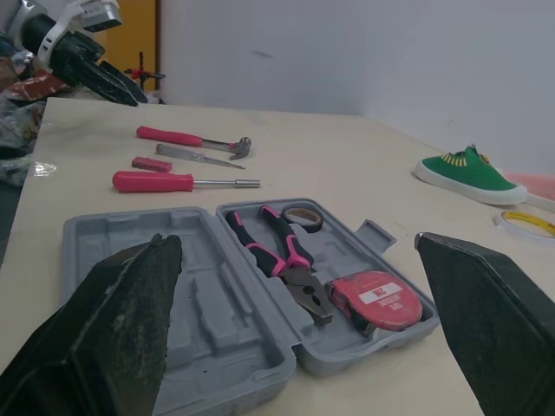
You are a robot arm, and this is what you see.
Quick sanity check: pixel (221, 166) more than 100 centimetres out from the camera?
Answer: no
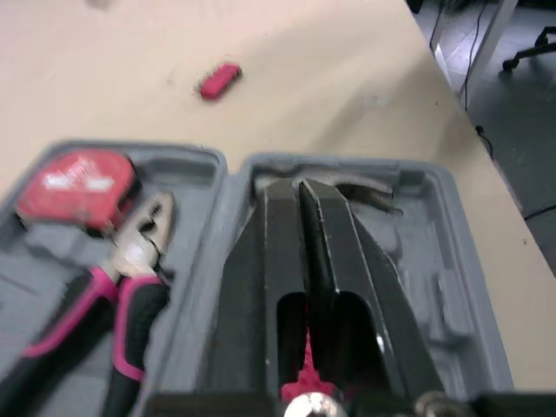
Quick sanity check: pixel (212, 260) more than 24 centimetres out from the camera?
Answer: no
